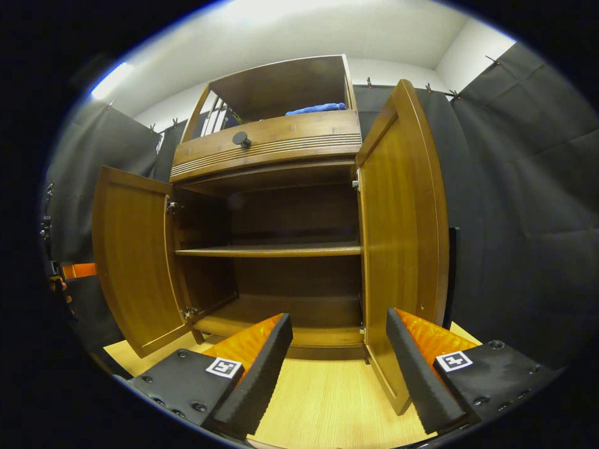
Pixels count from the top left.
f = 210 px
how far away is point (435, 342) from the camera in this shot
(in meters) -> About 0.071 meters
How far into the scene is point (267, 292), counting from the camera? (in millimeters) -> About 802 millimeters
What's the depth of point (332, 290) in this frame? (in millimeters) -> About 732 millimeters
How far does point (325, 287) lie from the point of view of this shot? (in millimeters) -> About 741 millimeters
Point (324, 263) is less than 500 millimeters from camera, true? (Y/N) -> N
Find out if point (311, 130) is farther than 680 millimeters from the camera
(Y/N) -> N
